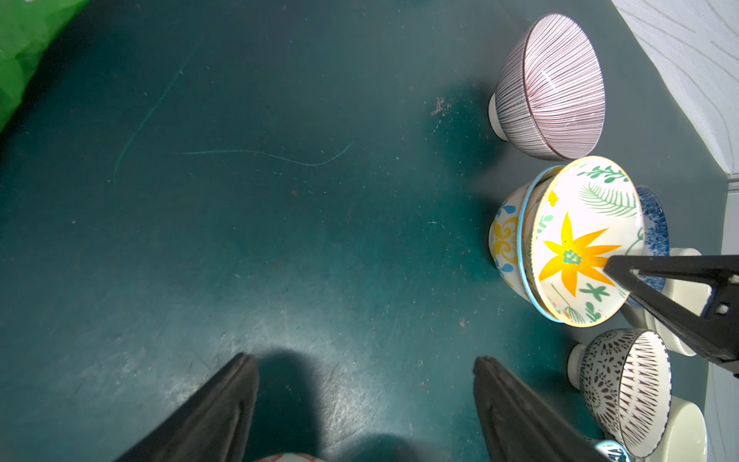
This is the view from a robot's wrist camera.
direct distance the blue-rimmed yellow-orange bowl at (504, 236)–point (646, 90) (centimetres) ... 41.3
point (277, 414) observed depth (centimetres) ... 16.6
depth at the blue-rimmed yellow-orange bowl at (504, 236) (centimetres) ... 20.1
